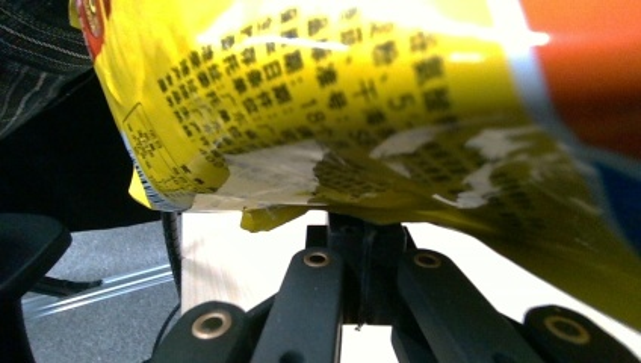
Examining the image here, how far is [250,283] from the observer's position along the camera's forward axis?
25.7 centimetres

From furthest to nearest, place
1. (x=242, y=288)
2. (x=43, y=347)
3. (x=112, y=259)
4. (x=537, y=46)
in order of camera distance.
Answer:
(x=112, y=259), (x=43, y=347), (x=242, y=288), (x=537, y=46)

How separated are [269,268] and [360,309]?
0.652 feet

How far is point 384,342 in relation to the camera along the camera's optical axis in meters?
0.209

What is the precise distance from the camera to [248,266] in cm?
27.2

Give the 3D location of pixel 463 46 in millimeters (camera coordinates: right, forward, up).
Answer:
(19, 44, 18)

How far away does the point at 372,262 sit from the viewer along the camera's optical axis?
0.266 feet

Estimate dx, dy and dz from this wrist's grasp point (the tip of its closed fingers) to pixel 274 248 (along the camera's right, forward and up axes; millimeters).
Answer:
(-49, 175, -52)

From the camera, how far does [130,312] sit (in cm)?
101.1

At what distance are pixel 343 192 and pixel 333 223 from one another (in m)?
0.023

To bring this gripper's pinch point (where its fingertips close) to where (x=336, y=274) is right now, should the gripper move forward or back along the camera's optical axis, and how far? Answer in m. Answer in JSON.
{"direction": "back", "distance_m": 0.046}

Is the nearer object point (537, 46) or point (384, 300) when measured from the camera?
point (537, 46)

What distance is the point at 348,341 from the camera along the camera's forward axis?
0.693 ft

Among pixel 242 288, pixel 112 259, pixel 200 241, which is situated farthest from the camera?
pixel 112 259

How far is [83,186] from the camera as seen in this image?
3.164 ft

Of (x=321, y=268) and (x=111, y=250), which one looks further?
(x=111, y=250)

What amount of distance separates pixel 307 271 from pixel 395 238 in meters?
0.025

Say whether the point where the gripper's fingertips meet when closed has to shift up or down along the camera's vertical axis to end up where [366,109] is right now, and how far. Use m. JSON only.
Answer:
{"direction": "up", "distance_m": 0.018}

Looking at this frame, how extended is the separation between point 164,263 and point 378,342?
44.68 inches

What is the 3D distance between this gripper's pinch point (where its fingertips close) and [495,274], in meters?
0.191

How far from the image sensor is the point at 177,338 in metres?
0.053

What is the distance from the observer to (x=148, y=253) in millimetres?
1212

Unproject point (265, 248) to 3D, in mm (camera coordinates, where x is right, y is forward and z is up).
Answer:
(-48, 288, -59)

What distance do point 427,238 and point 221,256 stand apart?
0.178 m

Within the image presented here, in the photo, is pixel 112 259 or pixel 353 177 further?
pixel 112 259

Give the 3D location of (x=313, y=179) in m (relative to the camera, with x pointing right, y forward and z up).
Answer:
(-0.001, 0.074, 0.000)
